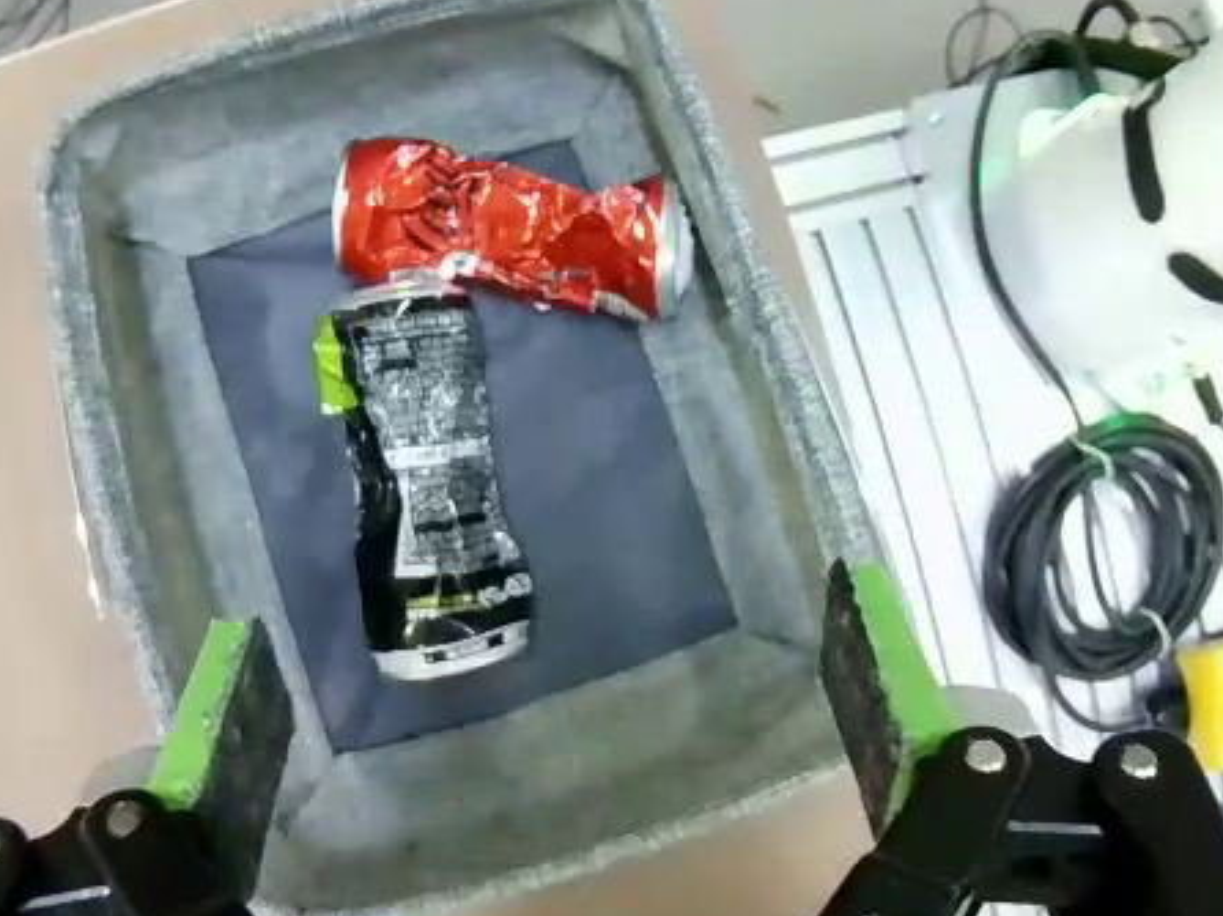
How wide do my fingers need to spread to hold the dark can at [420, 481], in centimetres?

Approximately 4.8 cm

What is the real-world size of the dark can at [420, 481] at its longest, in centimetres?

Approximately 13.4 cm

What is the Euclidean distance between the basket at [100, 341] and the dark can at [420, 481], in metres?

Approximately 0.120 m

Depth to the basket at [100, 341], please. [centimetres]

Approximately 31.9 cm

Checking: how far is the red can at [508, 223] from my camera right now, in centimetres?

Approximately 35.3 cm

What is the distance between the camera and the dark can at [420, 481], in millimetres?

Approximately 332 mm

